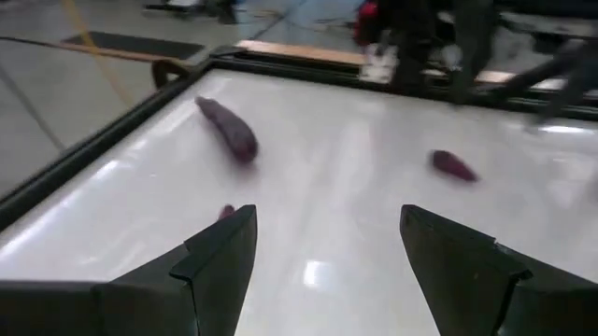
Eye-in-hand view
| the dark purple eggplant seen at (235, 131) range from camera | 35.6 centimetres |
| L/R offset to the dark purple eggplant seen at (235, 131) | left by 8.8 centimetres |
